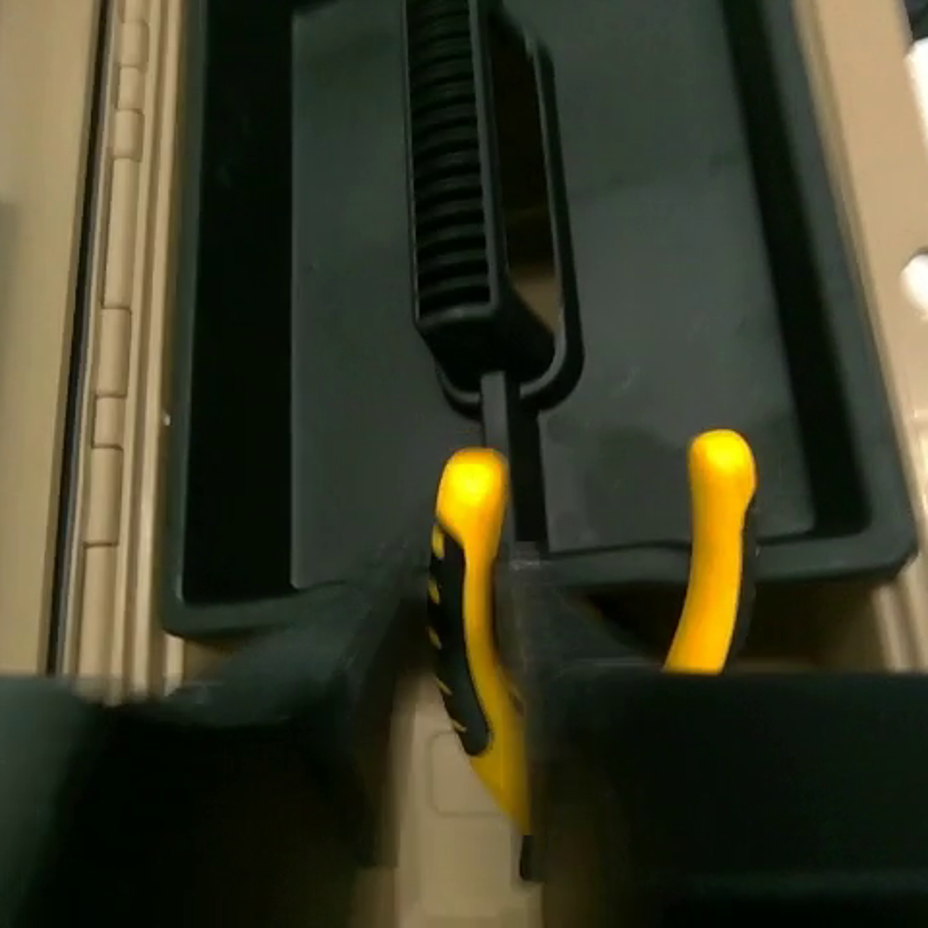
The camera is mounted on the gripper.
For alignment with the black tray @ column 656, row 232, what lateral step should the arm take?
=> Right: 60 mm.
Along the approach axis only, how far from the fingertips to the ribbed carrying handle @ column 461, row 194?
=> 120 mm.
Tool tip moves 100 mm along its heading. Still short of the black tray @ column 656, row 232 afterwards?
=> Yep.
